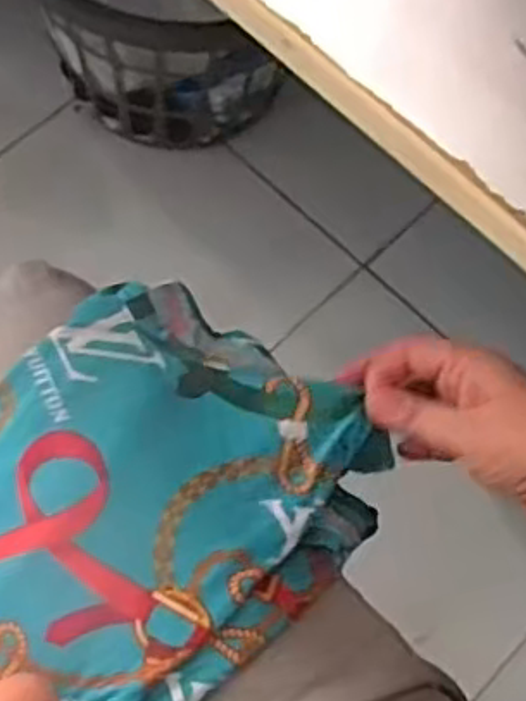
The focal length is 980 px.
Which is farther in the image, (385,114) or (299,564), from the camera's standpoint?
(299,564)

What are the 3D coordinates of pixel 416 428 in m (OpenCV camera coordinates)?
(0.074, 0.038, 0.479)

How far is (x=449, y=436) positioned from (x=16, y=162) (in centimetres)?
74.1

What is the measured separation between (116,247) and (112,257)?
0.041 feet

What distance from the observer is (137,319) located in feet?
1.648

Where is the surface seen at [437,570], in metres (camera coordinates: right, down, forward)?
(0.178, 0.227, 1.016)

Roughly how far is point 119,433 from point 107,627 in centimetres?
9.1

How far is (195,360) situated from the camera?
497mm

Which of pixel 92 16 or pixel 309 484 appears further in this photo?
pixel 92 16

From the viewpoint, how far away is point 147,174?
111.9 cm

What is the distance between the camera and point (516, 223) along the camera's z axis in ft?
1.259

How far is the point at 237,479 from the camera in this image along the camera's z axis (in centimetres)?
47.0

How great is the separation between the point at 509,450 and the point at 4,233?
0.752 metres

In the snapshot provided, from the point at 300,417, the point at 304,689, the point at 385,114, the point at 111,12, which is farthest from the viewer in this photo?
the point at 111,12

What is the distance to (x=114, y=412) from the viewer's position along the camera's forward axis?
0.469 metres

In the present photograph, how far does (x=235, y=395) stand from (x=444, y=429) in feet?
0.335

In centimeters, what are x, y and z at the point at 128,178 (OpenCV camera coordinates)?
(-15.4, -19.6, 110.8)

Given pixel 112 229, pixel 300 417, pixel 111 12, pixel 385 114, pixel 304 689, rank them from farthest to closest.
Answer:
pixel 112 229 > pixel 111 12 > pixel 300 417 > pixel 304 689 > pixel 385 114

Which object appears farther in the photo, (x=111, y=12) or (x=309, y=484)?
(x=111, y=12)

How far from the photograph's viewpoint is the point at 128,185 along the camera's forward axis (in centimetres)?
110.7

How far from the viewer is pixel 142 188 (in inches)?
43.79

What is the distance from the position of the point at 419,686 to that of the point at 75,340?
0.774 ft

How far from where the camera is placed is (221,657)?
1.412 ft
